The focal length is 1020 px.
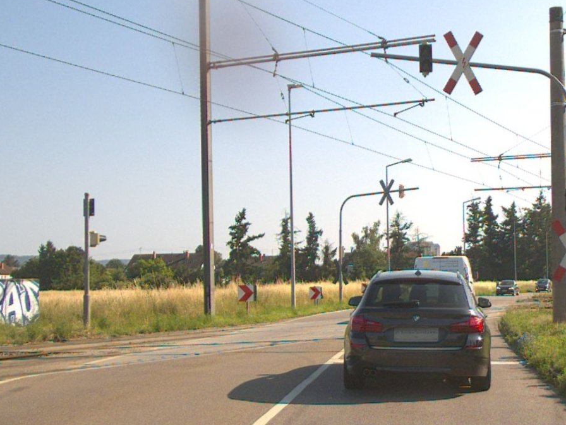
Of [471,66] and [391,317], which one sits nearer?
[391,317]

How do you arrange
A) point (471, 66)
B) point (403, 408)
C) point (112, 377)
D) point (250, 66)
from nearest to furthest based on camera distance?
point (403, 408) < point (112, 377) < point (471, 66) < point (250, 66)

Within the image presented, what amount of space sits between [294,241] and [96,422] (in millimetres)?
30977

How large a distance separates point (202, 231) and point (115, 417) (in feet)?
67.1

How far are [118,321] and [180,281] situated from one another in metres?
5.99

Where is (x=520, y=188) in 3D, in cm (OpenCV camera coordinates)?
(1223, -120, 5177)

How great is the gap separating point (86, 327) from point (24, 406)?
14.0 metres

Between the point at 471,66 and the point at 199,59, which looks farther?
the point at 199,59

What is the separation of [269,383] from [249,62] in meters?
18.3

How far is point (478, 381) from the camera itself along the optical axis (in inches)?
481

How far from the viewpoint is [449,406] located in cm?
1106

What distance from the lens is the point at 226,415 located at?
1056cm

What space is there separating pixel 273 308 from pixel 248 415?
90.4 feet

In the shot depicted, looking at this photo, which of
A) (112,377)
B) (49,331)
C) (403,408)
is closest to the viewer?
(403,408)

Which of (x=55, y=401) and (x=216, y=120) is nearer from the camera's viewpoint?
(x=55, y=401)

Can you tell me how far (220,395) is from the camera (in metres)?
12.2

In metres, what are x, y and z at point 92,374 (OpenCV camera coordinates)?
(-2.61, 2.15, 14.50)

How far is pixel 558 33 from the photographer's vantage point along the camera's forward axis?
24272 millimetres

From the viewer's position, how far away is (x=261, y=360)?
16.9 m

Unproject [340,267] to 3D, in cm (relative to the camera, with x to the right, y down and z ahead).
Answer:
(286, 262, 5127)

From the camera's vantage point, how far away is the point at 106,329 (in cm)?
2585

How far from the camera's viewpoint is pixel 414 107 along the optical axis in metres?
27.9

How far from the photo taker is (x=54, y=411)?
1078 centimetres
